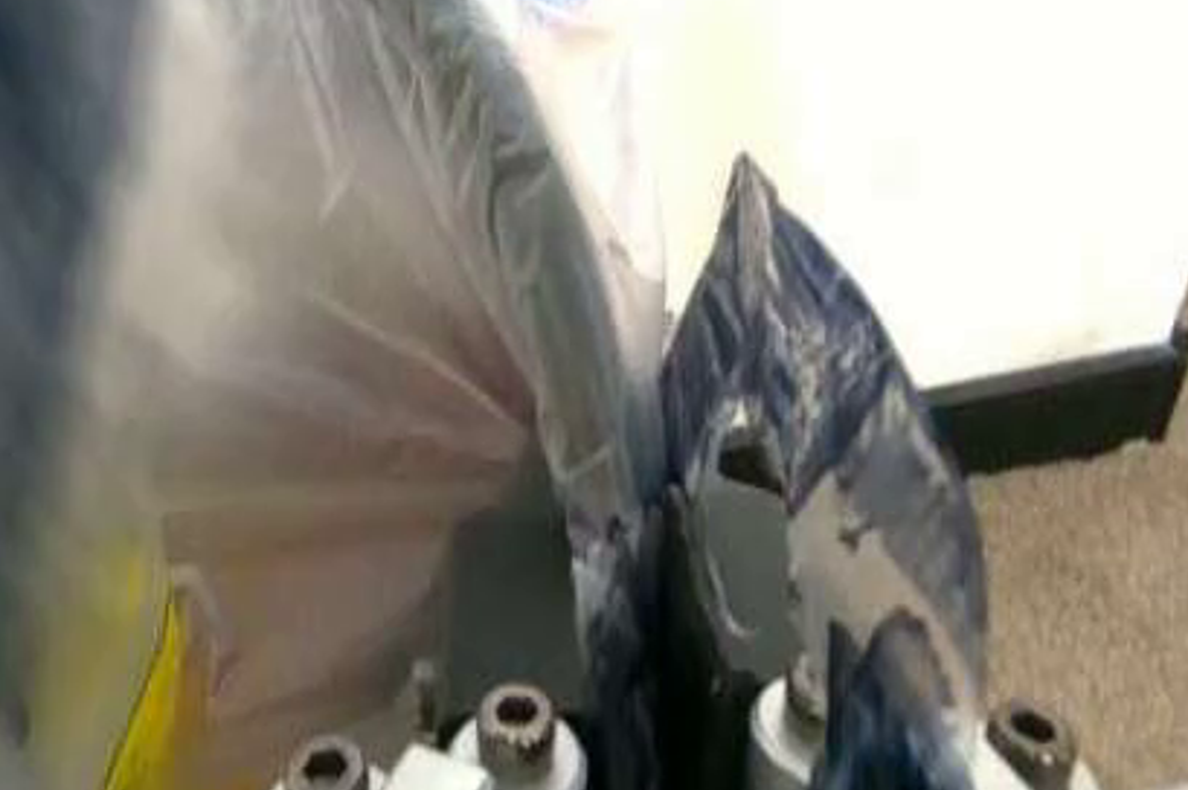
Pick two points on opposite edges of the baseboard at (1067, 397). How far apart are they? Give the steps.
Actual span: about 5.2 cm
Edges: (1059, 364), (1083, 456)
Span in the image = sqrt((1083 - 1059)^2 + (456 - 364)^2) = 95 px
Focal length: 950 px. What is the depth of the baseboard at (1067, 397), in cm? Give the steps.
Depth = focal length * actual span / span in the image = 950 * 5.2 / 95 = 52.0 cm
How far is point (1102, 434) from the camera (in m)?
0.543
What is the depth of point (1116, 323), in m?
0.516
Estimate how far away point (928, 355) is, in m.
0.513
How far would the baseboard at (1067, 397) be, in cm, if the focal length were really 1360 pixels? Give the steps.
Depth = focal length * actual span / span in the image = 1360 * 5.2 / 95 = 74.4 cm
